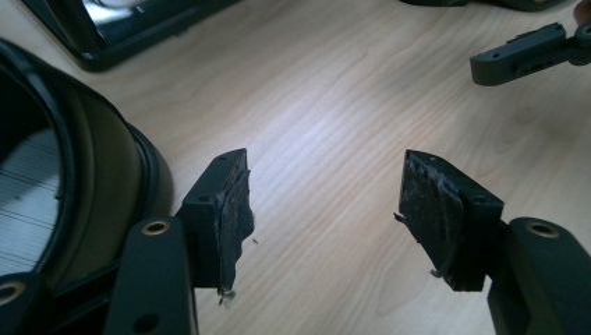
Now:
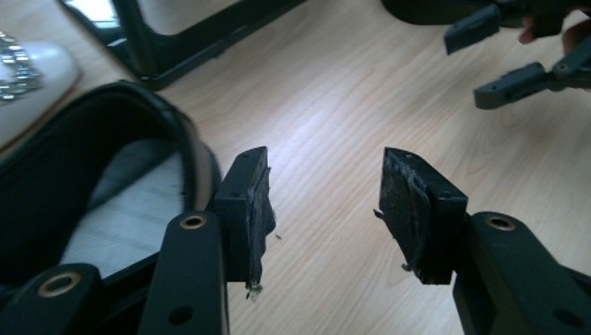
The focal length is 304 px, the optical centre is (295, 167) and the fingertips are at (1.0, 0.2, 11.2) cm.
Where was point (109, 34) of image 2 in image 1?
[40, 0]
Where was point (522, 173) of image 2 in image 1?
[542, 176]
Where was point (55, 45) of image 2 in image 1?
out of view
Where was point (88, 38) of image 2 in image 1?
[18, 6]
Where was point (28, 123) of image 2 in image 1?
out of view
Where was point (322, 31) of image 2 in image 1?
[307, 9]
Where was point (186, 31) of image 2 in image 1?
[139, 2]
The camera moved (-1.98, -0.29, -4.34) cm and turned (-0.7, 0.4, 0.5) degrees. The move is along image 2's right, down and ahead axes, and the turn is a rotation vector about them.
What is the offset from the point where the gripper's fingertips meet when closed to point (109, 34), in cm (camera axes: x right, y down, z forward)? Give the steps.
Same point in image 1: (40, 0)
Lens distortion: small
Without the rotation = (40, 0) rotated by (0.7, -0.4, -0.5) degrees = (33, -4)
Shift in x = 33 - 109 = -76 px
Pixels from centre = 33 - 295 = -262 px
Depth = (focal length · move right - pixels from centre · move ahead) / shift = (304 · (-1.98) - (-262) · (-4.34)) / (-76) = (-601.92 - 1137.08) / (-76) = -1739 / (-76) = 22.9 cm
Right of the camera ≈ -14.2 cm
Down from the camera ≈ -10.2 cm
From the fingertips = (right, down, depth) - fingertips = (-14.2, -10.2, 22.9) - (1.0, 0.2, 11.2) = (-15.2, -10.4, 11.7) cm
Between the fingers? no
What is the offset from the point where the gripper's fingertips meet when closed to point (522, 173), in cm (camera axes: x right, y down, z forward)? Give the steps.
Same point in image 1: (542, 176)
Lens distortion: small
Without the rotation = (542, 176) rotated by (0.7, -0.4, -0.5) degrees = (538, 170)
Shift in x = 538 - 522 = 16 px
Pixels from centre = 538 - 295 = 243 px
Depth = (focal length · move right - pixels from centre · move ahead) / shift = (304 · (-1.98) - 243 · (-4.34)) / 16 = (-601.92 - (-1054.62)) / 16 = 452.7 / 16 = 28.3 cm
Right of the camera ≈ 21.3 cm
Down from the camera ≈ 0.6 cm
From the fingertips = (right, down, depth) - fingertips = (21.3, 0.6, 28.3) - (1.0, 0.2, 11.2) = (20.3, 0.4, 17.1) cm
Between the fingers? no
